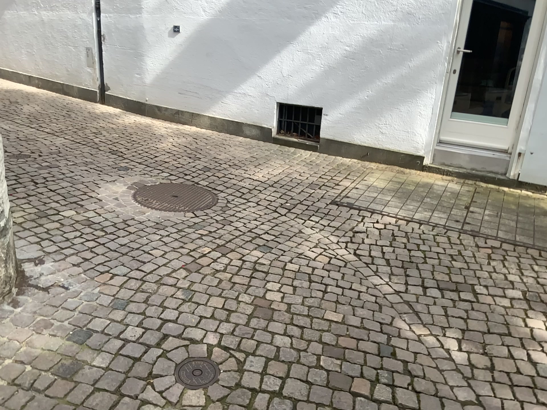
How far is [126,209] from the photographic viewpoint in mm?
3572

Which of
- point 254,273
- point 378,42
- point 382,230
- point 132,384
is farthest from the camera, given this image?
point 378,42

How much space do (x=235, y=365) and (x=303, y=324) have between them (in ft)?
1.56

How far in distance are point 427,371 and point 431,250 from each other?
1336mm

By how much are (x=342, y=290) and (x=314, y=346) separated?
0.57m

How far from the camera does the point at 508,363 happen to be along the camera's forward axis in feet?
7.22

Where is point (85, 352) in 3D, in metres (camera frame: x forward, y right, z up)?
(2.02, -0.82, -0.65)

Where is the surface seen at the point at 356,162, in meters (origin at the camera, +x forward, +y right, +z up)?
(4.98, 0.96, 0.47)

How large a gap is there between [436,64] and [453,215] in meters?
1.66

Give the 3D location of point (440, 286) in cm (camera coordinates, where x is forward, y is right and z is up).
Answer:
(284, 107, -51)

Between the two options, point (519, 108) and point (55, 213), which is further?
point (519, 108)

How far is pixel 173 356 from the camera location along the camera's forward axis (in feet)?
6.74

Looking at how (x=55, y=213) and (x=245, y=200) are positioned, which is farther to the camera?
(x=245, y=200)

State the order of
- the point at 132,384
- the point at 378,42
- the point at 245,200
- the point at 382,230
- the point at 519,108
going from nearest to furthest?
the point at 132,384 → the point at 382,230 → the point at 245,200 → the point at 519,108 → the point at 378,42

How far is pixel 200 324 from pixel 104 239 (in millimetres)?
1133

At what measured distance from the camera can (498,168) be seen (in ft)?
15.3

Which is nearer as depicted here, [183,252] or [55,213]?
[183,252]

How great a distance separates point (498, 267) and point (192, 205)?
2347 millimetres

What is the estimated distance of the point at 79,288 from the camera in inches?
97.0

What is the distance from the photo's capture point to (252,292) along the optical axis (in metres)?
2.60

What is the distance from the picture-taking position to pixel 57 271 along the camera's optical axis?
2598 millimetres

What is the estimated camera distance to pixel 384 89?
15.7 feet

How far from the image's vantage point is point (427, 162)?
191 inches
